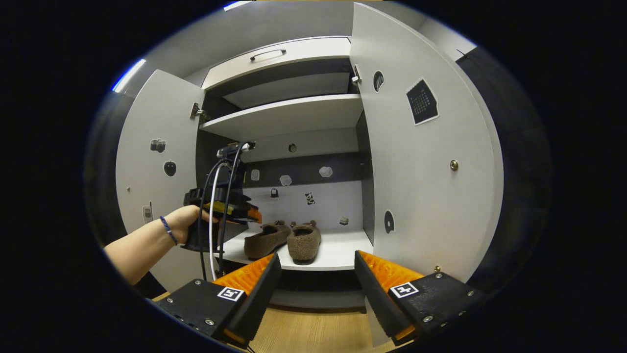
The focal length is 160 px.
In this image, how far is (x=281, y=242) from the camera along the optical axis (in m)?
0.460

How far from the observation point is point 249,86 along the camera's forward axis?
1.462 ft

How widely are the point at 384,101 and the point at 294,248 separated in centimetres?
41.1

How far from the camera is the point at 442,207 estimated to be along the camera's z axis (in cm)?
9.5

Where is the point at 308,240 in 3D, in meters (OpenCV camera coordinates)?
(-0.015, 0.176, 0.376)

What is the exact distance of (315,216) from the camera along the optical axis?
0.625 meters

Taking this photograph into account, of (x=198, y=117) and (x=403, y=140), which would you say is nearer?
(x=403, y=140)

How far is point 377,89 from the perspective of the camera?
0.197 meters

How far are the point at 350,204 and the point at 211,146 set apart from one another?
59.7 centimetres

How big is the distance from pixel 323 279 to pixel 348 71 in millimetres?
848

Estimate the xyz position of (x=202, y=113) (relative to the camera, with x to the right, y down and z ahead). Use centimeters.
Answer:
(-38.7, -26.1, 38.7)

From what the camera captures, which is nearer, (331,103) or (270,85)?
(331,103)

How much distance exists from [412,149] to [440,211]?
3.16 inches

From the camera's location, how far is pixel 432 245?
10.2cm

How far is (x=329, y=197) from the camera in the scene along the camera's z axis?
61.5 cm

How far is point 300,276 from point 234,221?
14.88 inches

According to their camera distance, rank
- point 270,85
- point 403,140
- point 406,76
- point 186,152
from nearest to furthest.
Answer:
point 406,76 < point 403,140 < point 186,152 < point 270,85

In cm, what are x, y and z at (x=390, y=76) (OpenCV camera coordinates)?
(9.8, -15.2, 14.1)

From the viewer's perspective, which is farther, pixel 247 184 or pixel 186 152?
pixel 247 184

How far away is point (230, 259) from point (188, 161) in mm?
362

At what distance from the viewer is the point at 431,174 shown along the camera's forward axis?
0.112m

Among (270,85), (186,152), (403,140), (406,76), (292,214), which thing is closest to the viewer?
(406,76)

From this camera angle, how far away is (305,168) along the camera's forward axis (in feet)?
2.054
